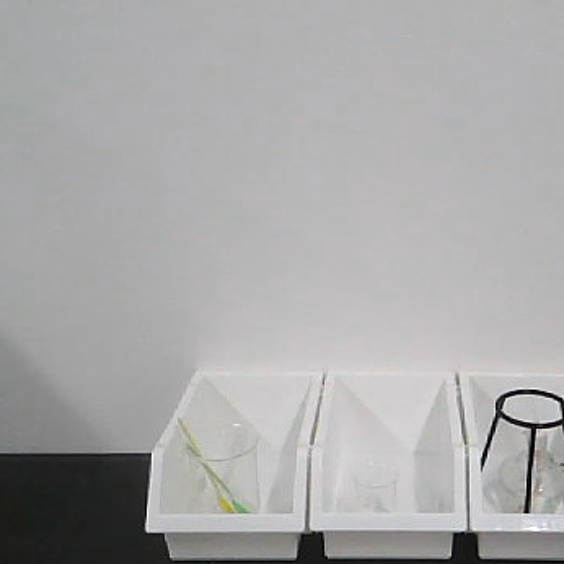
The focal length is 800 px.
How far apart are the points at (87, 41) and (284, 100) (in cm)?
20.7
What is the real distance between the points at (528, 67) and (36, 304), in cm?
61.5
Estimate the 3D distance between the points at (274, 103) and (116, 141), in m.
0.177
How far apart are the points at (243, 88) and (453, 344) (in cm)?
36.7
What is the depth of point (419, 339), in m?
0.954
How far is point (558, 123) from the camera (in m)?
0.851
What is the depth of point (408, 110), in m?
0.844
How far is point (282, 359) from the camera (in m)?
0.962
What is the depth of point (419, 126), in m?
0.851
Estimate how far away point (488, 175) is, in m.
0.874
